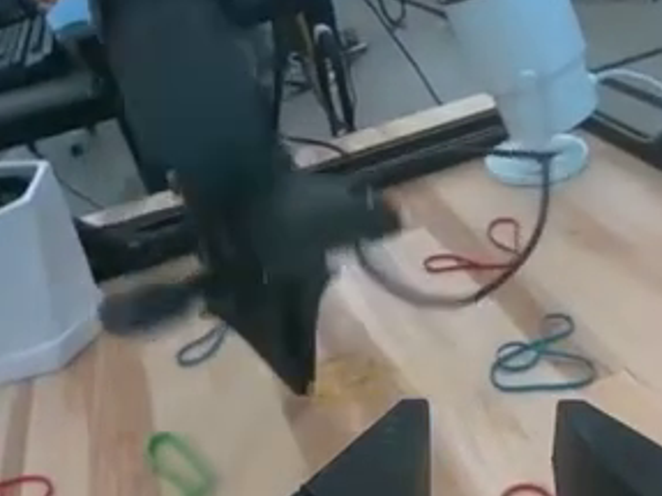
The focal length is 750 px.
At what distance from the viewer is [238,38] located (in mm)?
367

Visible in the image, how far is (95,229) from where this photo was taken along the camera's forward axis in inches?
29.37

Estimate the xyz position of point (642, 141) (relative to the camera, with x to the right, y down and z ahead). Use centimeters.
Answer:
(30.3, -10.4, 70.5)

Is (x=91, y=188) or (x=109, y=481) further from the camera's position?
(x=91, y=188)

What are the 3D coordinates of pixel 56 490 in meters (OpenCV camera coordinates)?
(-0.177, 0.159, 0.503)

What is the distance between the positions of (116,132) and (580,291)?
0.864 m

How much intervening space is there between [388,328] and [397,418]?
0.477 metres

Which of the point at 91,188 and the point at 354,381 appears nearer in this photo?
the point at 354,381

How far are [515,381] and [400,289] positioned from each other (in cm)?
15.5

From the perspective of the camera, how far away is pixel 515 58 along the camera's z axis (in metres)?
0.660

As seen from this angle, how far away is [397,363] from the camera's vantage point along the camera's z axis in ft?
1.744

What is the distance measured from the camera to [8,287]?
591 mm

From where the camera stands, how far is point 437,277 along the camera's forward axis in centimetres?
61.4

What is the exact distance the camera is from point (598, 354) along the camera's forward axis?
48.5 cm

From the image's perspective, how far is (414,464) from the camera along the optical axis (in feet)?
0.268

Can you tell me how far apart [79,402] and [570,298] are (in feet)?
1.241

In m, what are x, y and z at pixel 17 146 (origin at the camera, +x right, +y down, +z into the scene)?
(-0.455, -0.147, 1.174)

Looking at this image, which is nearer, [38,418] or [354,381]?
[354,381]

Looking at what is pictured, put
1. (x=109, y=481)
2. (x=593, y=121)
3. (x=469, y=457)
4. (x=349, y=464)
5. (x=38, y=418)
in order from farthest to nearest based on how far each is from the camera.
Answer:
(x=593, y=121), (x=38, y=418), (x=109, y=481), (x=469, y=457), (x=349, y=464)

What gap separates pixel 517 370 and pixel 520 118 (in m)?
0.295

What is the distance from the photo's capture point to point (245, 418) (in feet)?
1.704

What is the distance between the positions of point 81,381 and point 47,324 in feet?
0.176

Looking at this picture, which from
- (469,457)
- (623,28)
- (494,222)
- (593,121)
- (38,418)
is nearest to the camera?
(469,457)
